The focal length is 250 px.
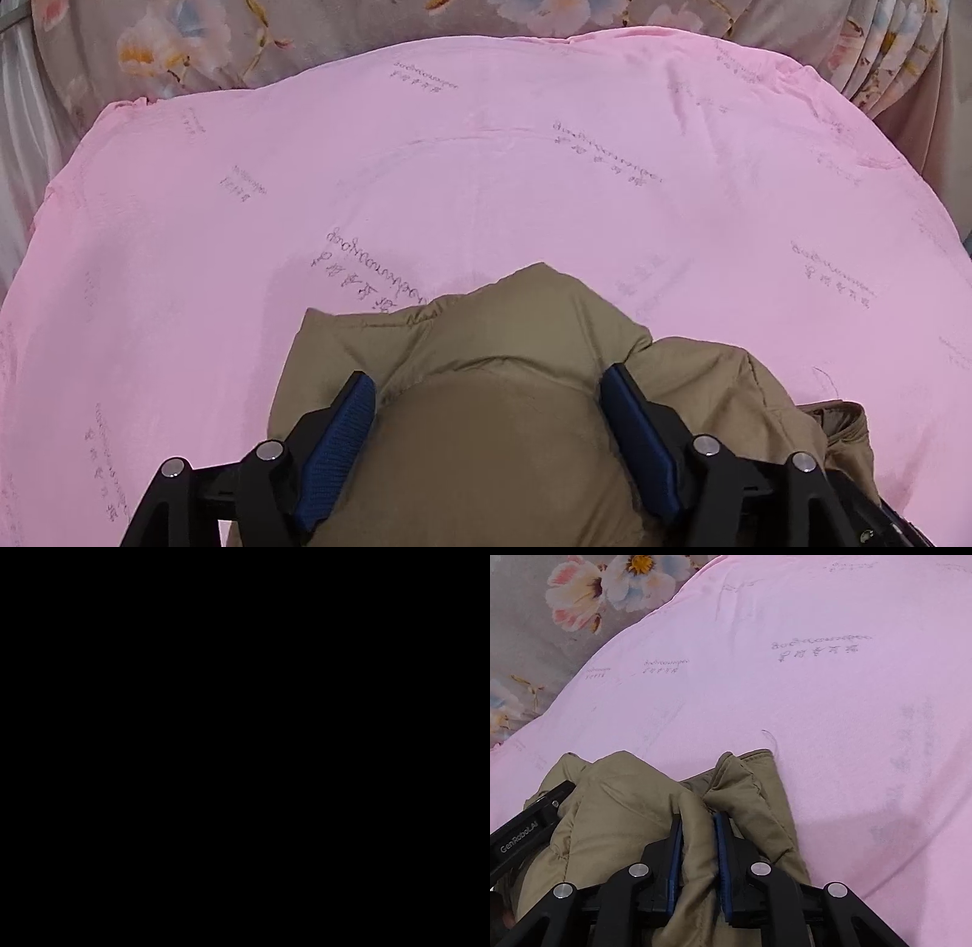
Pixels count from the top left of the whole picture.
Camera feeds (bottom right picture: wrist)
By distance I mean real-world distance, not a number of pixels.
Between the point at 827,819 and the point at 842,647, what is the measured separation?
141 millimetres

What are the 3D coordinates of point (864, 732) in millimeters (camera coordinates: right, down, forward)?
(77, -11, 127)

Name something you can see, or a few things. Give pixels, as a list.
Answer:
- floral fabric (501, 612)

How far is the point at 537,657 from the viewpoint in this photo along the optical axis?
48.7 cm

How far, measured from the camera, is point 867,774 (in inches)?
4.47

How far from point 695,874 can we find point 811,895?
42 mm

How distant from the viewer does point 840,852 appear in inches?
3.88

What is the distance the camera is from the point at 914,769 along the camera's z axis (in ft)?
0.331

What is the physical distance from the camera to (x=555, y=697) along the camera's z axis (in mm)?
602

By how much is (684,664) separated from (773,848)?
0.251m

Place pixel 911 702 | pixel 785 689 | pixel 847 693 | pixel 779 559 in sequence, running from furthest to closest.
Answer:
pixel 779 559 > pixel 785 689 > pixel 847 693 > pixel 911 702

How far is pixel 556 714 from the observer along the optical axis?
50.9 centimetres

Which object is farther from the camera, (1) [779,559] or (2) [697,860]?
(1) [779,559]

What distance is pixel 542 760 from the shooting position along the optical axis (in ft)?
1.338

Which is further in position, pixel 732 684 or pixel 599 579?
pixel 599 579

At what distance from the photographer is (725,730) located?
18.3 cm

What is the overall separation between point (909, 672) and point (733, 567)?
1.652 feet

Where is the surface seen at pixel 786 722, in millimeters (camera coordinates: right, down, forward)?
(36, -18, 159)
